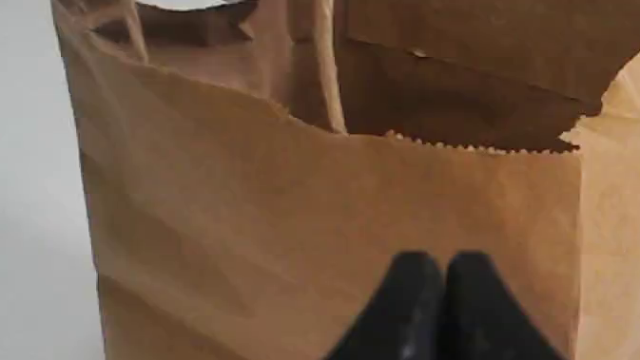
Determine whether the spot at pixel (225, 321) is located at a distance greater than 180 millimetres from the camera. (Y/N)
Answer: Y
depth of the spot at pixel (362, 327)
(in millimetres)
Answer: approx. 95 millimetres
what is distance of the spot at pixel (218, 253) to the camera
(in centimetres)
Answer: approx. 29.1 centimetres
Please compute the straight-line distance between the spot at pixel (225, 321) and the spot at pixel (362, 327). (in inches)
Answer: approx. 8.8 inches
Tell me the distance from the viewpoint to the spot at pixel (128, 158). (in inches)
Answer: approx. 11.8 inches
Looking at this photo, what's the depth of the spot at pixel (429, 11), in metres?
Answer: approx. 0.393 metres
